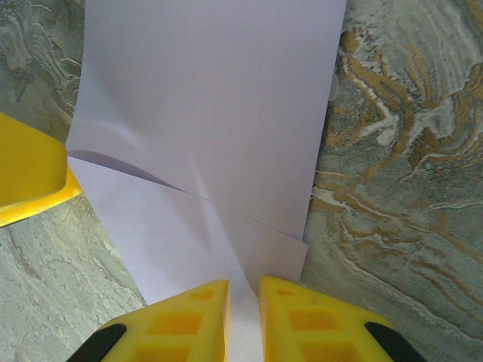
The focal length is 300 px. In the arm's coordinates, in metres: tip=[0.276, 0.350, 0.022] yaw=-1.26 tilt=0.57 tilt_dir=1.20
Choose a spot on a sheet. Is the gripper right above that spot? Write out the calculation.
Sheet: at (204, 93)
Spot straight below the gripper: (250, 288)
Offset right in the image ≈ -0.014 m
Offset up in the image ≈ 0.063 m
Image right, in the arm's axes = (cos(yaw), sin(yaw)) = (cos(-1.26), sin(-1.26)) = (0.306, -0.952)
Image up, in the arm's axes = (-sin(yaw), cos(yaw)) = (0.952, 0.306)
Move = offset right · image right + offset up · image up = -0.014 · (0.306, -0.952) + 0.063 · (0.952, 0.306) = (0.056, 0.033) m
Goal = tip + move = (0.276, 0.350) + (0.056, 0.033) = (0.332, 0.383) m
Length of the move = √(0.056² + 0.033²) = 0.065 m
Lined up (within 0.02 m)? 0.065 ≥ 0.02, so no
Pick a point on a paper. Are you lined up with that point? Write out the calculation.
Paper: at (179, 241)
Spot straight below the gripper: (250, 288)
Offset right in the image ≈ -0.027 m
Offset up in the image ≈ 0.013 m
Image right, in the arm's axes = (cos(yaw), sin(yaw)) = (cos(-1.26), sin(-1.26)) = (0.306, -0.952)
Image up, in the arm's axes = (-sin(yaw), cos(yaw)) = (0.952, 0.306)
Move = offset right · image right + offset up · image up = -0.027 · (0.306, -0.952) + 0.013 · (0.952, 0.306) = (0.004, 0.030) m
Goal = tip + move = (0.276, 0.350) + (0.004, 0.030) = (0.280, 0.380) m
Length of the move = √(0.004² + 0.030²) = 0.030 m
Lined up (within 0.02 m)? 0.030 ≥ 0.02, so no
